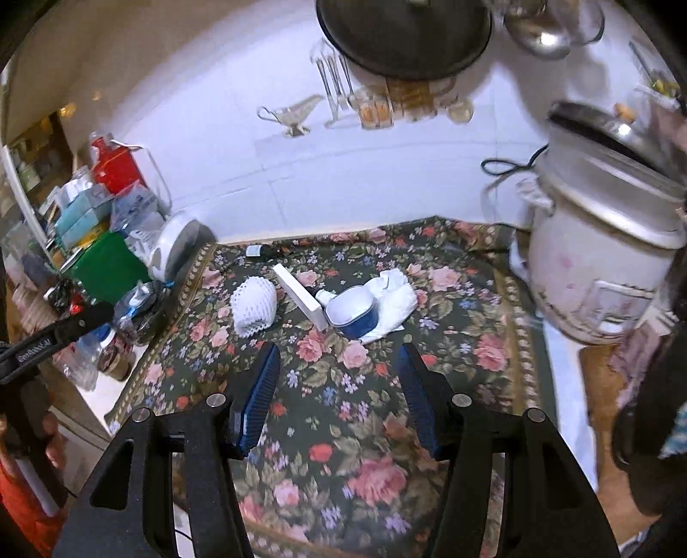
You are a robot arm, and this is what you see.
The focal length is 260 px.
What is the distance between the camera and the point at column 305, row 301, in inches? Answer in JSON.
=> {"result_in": 16}
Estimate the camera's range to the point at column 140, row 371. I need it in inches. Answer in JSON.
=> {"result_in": 17}
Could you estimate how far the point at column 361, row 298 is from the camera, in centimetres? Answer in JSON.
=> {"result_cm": 37}
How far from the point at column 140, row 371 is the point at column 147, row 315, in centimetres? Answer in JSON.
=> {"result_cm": 13}
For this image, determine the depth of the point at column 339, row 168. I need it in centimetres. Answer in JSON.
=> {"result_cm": 45}
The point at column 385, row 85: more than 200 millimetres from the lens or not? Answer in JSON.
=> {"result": true}
